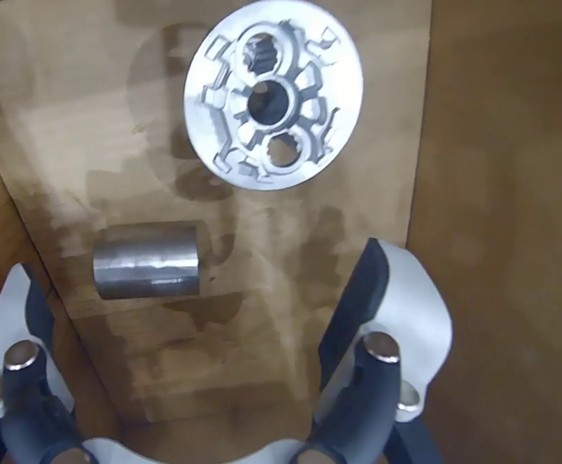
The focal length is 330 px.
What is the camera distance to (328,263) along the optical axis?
211 mm

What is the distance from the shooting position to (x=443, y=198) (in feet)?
0.585

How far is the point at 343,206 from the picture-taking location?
195mm

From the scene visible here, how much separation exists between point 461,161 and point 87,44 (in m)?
0.171

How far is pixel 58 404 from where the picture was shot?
66mm

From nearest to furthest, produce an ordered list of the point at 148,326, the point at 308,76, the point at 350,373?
the point at 350,373
the point at 308,76
the point at 148,326

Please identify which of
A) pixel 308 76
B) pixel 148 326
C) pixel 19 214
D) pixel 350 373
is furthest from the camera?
pixel 148 326

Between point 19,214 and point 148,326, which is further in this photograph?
point 148,326

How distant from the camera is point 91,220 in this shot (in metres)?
0.163

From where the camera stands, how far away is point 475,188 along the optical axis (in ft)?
0.511

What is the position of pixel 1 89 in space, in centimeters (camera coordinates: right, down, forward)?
(-12.5, -6.5, 12.6)

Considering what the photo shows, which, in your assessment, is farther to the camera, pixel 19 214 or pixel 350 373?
pixel 19 214

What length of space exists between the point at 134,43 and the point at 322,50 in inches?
3.33

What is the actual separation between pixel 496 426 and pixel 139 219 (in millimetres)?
194

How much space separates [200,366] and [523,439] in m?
0.174

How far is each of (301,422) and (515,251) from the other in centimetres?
18.6

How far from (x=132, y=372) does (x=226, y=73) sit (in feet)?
0.681

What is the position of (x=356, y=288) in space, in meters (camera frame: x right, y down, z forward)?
(0.021, 0.018, 0.103)

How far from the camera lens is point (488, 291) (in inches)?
6.23

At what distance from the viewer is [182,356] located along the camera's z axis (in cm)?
22.0

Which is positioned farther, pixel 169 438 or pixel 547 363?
pixel 169 438

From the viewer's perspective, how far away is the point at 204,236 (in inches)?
7.18

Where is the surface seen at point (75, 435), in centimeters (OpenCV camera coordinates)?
(-4.2, 4.3, 6.1)
